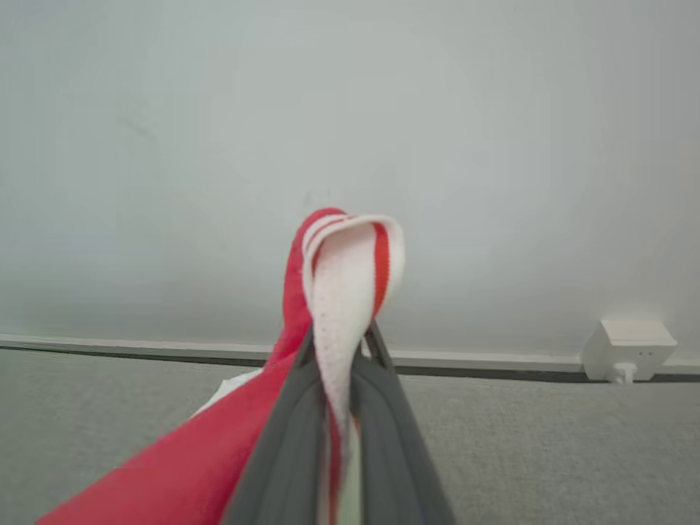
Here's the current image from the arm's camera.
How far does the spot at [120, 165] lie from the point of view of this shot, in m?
0.388 metres from the camera.
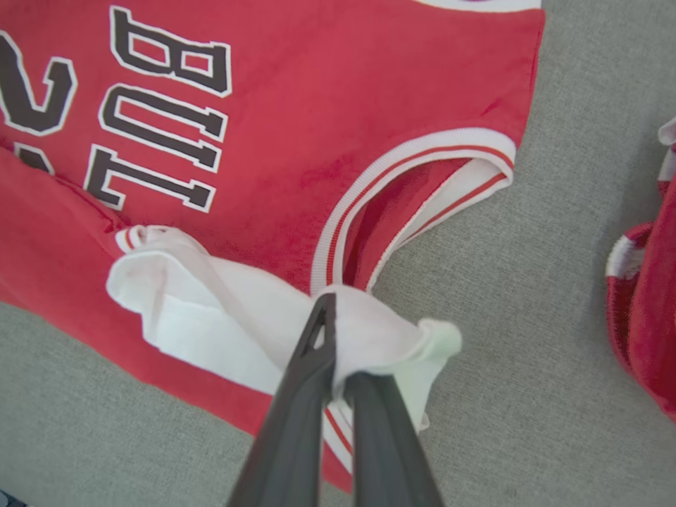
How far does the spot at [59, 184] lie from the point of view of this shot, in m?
0.152 metres from the camera.
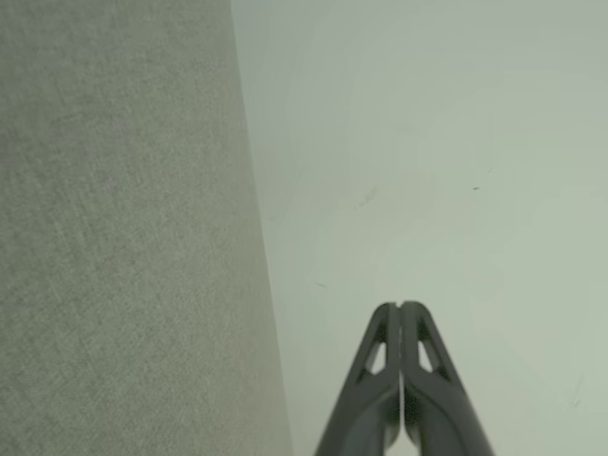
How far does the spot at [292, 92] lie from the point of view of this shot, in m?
0.634 metres from the camera.
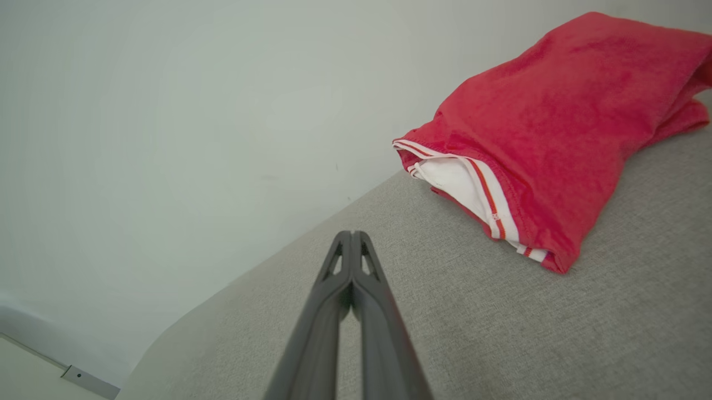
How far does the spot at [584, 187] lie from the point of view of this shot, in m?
0.164 metres from the camera.
